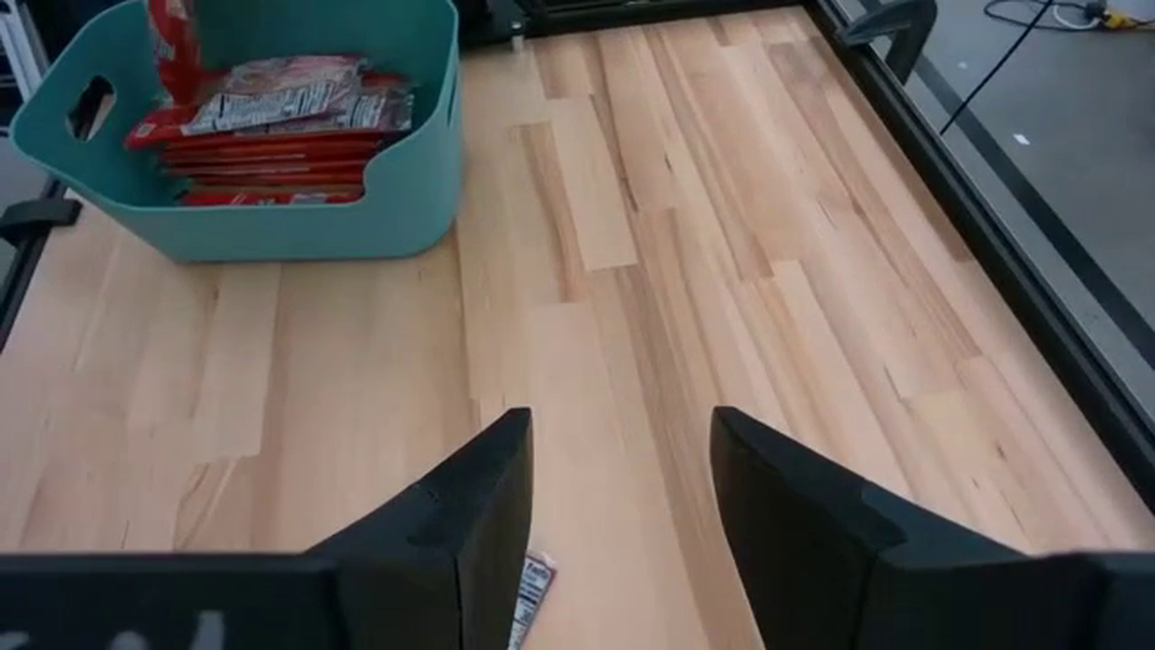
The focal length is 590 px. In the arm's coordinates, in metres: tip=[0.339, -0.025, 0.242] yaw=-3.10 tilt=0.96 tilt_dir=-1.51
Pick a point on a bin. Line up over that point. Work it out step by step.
Bin: at (253, 215)
Spot straight below the gripper: (607, 624)
Gap right in the picture ≈ -0.229 m
Gap up in the picture ≈ 0.236 m
Picture right, in the arm's axes = (cos(yaw), sin(yaw)) = (cos(-3.10), sin(-3.10)) = (-0.999, -0.042)
Picture up, in the arm's axes = (-sin(yaw), cos(yaw)) = (0.042, -0.999)
Move = gap right × picture right + gap up × picture up = -0.229 × (-0.999, -0.042) + 0.236 × (0.042, -0.999) = (0.239, -0.226) m
Goal = tip + move = (0.339, -0.025) + (0.239, -0.226) = (0.578, -0.251) m
Length of the move = √(0.239² + (-0.226)²) = 0.329 m
Already lined up (within 0.02 m)? 0.329 ≥ 0.02, so no
